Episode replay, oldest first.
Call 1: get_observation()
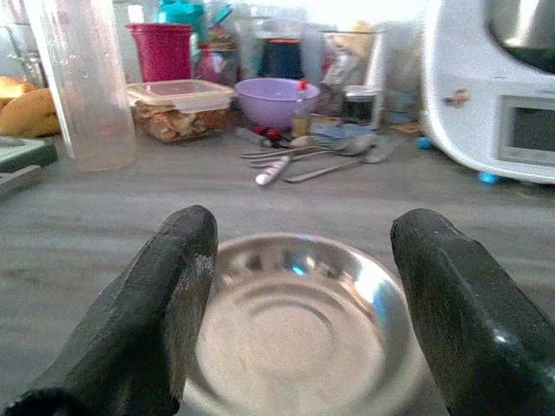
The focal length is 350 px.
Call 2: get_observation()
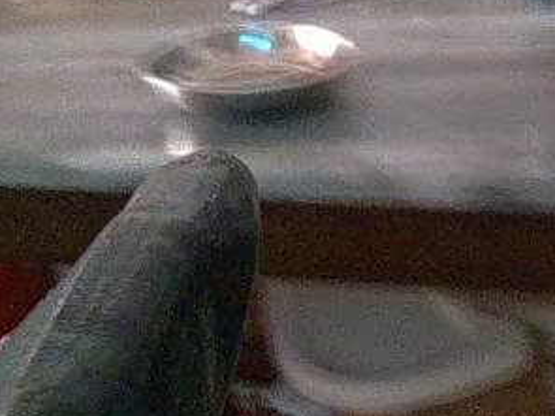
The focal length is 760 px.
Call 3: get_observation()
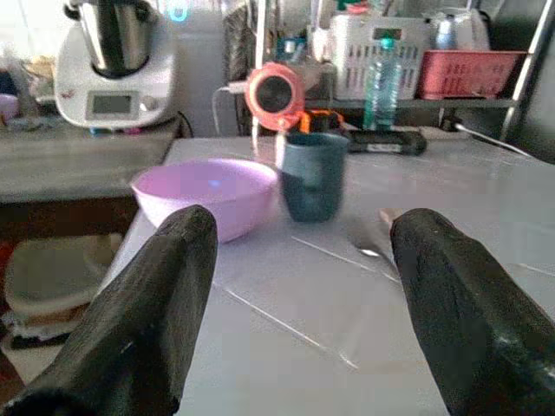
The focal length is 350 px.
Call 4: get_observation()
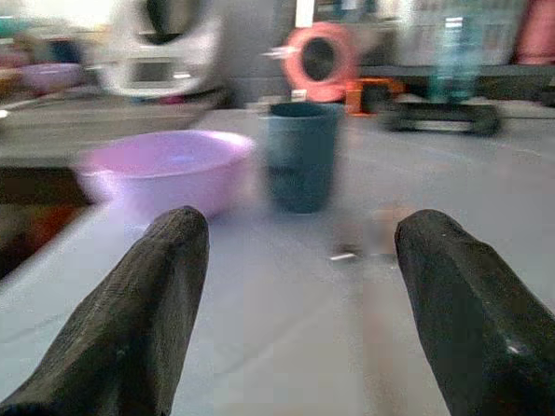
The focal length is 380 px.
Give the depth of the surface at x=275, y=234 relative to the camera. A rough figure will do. ~31 centimetres
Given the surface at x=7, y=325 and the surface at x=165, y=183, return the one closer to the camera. the surface at x=7, y=325
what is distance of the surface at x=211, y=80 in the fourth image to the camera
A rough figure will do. ~91 centimetres
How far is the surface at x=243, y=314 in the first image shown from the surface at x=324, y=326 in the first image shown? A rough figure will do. ~5 centimetres
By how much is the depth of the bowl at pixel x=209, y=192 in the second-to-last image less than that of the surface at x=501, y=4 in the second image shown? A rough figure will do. 25 centimetres
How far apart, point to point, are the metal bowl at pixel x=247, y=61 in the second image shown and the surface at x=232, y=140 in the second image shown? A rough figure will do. ~12 centimetres
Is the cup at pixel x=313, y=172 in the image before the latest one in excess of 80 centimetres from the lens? no
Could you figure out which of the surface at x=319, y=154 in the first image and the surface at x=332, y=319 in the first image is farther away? the surface at x=319, y=154 in the first image
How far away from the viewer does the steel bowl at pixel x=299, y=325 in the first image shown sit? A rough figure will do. ~21 centimetres
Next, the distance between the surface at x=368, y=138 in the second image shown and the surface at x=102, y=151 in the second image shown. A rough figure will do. ~15 centimetres
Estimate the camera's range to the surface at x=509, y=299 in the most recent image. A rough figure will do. ~6 centimetres
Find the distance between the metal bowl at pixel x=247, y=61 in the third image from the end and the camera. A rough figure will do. ~53 centimetres
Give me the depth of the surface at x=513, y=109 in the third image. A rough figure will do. ~94 centimetres
